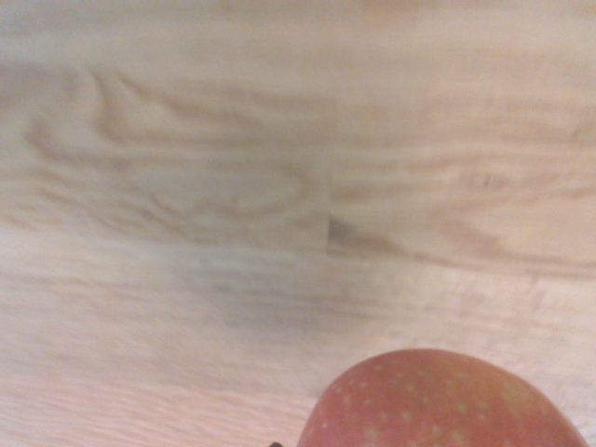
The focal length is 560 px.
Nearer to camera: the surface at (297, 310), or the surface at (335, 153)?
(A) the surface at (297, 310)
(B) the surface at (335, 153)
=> (B) the surface at (335, 153)
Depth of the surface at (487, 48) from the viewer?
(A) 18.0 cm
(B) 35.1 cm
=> (A) 18.0 cm
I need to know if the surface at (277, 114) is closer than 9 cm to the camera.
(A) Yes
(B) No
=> (B) No
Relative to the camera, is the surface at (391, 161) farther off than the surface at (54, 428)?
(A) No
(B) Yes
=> (A) No
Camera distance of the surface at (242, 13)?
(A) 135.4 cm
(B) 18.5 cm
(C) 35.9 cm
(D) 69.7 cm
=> (B) 18.5 cm
